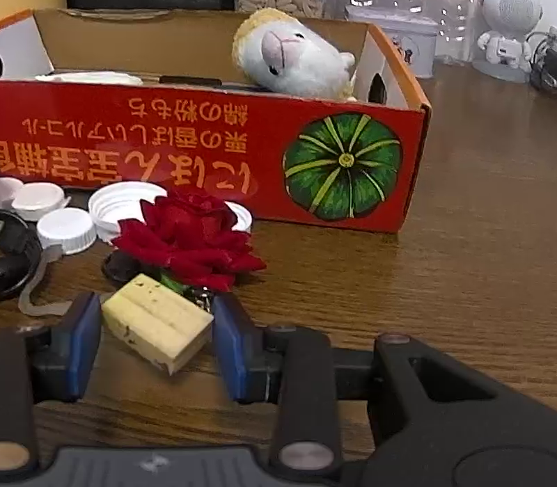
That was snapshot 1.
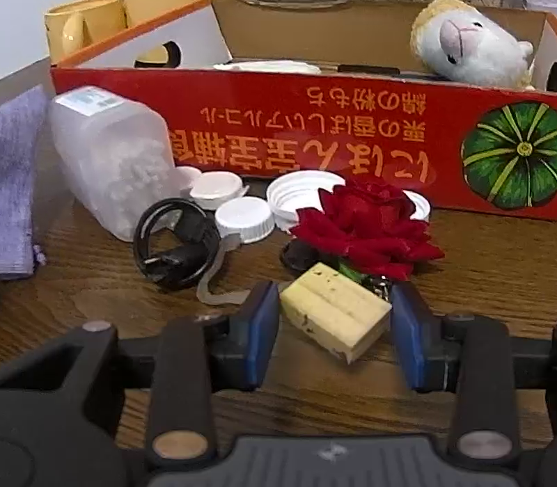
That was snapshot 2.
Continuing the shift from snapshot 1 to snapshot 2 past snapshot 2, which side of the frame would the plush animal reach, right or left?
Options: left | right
right
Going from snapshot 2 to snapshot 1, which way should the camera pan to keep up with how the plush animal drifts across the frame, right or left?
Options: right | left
left
